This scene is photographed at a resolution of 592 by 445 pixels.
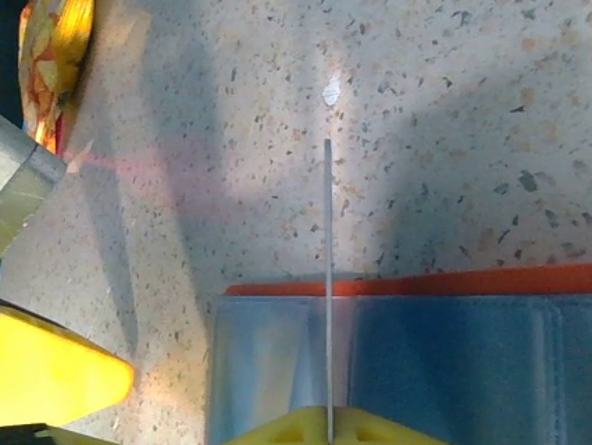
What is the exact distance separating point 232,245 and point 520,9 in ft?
0.393

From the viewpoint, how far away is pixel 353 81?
156 millimetres

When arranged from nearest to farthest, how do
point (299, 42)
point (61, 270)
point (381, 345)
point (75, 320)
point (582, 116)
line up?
point (582, 116) → point (381, 345) → point (299, 42) → point (75, 320) → point (61, 270)

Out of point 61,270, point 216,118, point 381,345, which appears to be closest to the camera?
point 381,345

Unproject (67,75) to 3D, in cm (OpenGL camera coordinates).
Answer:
(-15.4, 9.9, -37.6)

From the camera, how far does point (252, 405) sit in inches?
6.49

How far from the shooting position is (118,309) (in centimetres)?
27.2

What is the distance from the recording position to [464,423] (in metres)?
0.108

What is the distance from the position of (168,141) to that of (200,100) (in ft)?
0.101

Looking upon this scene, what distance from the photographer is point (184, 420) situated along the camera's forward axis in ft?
0.673

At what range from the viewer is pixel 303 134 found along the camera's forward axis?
0.562 feet

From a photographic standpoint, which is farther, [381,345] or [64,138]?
[64,138]

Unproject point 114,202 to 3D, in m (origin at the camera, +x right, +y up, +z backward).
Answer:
(-0.098, 0.011, -0.300)

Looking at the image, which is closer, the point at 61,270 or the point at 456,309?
the point at 456,309

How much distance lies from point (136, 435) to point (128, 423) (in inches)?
0.42

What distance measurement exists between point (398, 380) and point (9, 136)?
0.109 metres

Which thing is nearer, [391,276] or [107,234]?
[391,276]

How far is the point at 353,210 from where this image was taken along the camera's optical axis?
0.485 feet

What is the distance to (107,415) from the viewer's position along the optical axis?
265 millimetres

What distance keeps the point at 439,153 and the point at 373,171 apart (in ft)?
0.071

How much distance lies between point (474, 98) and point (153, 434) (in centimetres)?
18.3

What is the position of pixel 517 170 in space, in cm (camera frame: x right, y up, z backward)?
(4.6, 1.1, -11.0)

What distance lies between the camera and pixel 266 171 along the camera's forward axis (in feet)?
0.609
